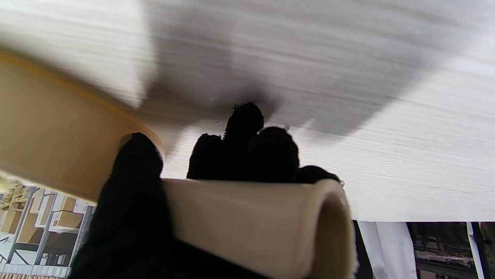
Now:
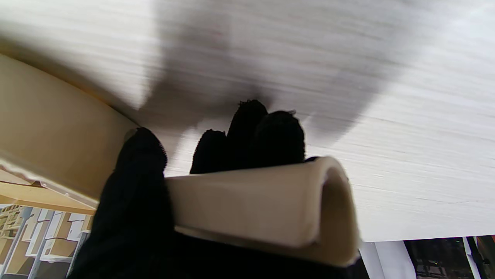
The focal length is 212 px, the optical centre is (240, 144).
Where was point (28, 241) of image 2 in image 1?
[36, 213]
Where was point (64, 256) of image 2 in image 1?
[71, 227]
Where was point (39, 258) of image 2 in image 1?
[48, 229]
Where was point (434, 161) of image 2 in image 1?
[460, 150]
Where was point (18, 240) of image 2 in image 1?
[27, 212]
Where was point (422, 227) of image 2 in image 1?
[428, 212]
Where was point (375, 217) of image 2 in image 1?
[379, 202]
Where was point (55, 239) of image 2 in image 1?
[62, 212]
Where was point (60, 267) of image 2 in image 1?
[68, 239]
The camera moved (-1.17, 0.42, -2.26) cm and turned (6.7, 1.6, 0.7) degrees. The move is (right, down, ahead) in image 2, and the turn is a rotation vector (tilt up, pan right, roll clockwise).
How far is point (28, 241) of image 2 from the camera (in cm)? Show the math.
Same point in image 1: (36, 213)
Lens distortion: too large to triangulate
Depth by eye: about 62.4 cm
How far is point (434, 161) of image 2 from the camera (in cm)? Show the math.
Same point in image 1: (460, 150)
Lens distortion: small
With the camera's turn undone = (460, 150) rotated by (-6.7, -1.6, -0.7) degrees = (450, 172)
Parallax in x = 450 - 434 = 16 px
Pixels from centre = 450 - 240 = 210 px
Depth = (focal length * move right - pixels from centre * move ahead) / parallax = (212 * (-1.17) - 210 * (-2.26)) / 16 = (-248.04 - (-474.6)) / 16 = 226.56 / 16 = 14.2 cm
